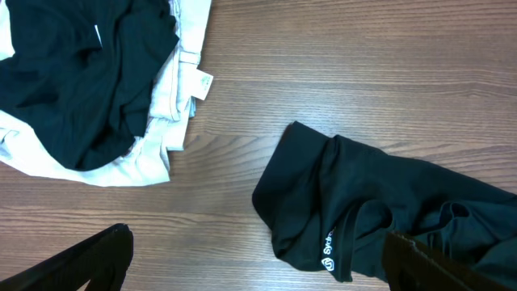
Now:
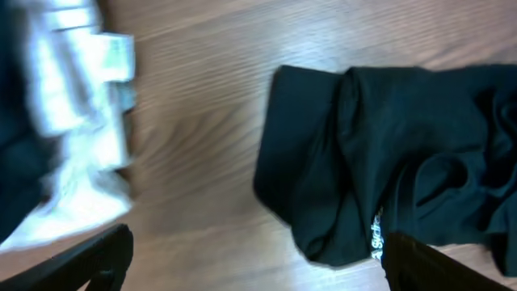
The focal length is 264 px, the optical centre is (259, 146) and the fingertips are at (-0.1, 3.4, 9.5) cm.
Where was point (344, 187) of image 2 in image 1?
[315, 208]
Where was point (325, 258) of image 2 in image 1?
[289, 254]
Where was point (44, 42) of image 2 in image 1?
[171, 65]
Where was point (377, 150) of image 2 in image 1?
[341, 189]
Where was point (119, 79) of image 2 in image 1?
[198, 97]
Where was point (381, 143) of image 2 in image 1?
[344, 185]
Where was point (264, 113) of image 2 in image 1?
[275, 148]
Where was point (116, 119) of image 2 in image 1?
[186, 120]
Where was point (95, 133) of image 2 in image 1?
[172, 123]
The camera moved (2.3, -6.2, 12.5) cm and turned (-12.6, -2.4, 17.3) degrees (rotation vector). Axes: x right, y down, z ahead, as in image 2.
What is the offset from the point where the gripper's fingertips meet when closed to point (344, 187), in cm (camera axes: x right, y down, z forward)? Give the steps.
Match in image 1: (315, 208)
Lens distortion: small
Corrected for the turn = (315, 208) rotated by (12.6, 2.4, -17.3) degrees = (333, 129)
Disparity in y = 129 - 187 = -58 px
Pixels from centre = 129 - 146 = -17 px
Depth = (focal length · move down - pixels from centre · move ahead) / disparity = (264 · (-6.2) - (-17) · 12.5) / (-58) = (-1636.8 - (-212.5)) / (-58) = -1424.3 / (-58) = 24.6 cm
Right of the camera = (x - centre x) · depth / focal length = (344 - 259) · 24.6 / 264 = 7.9 cm
Down from the camera = (y - centre y) · depth / focal length = (187 - 146) · 24.6 / 264 = 3.8 cm
From the fingertips = (right, down, depth) - fingertips = (7.9, 3.8, 24.6) - (-0.1, 3.4, 9.5) = (8.0, 0.4, 15.1) cm
Between the fingers? no
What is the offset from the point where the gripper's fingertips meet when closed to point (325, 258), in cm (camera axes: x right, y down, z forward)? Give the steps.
Match in image 1: (289, 254)
Lens distortion: small
Corrected for the turn = (289, 254) rotated by (12.6, 2.4, -17.3) degrees = (319, 178)
Disparity in y = 178 - 258 = -80 px
Pixels from centre = 178 - 146 = 32 px
Depth = (focal length · move down - pixels from centre · move ahead) / disparity = (264 · (-6.2) - 32 · 12.5) / (-80) = (-1636.8 - 400) / (-80) = -2036.8 / (-80) = 25.5 cm
Right of the camera = (x - centre x) · depth / focal length = (325 - 259) · 25.5 / 264 = 6.4 cm
Down from the camera = (y - centre y) · depth / focal length = (258 - 146) · 25.5 / 264 = 10.8 cm
From the fingertips = (right, down, depth) - fingertips = (6.4, 10.8, 25.5) - (-0.1, 3.4, 9.5) = (6.5, 7.4, 16.0) cm
Between the fingers? no
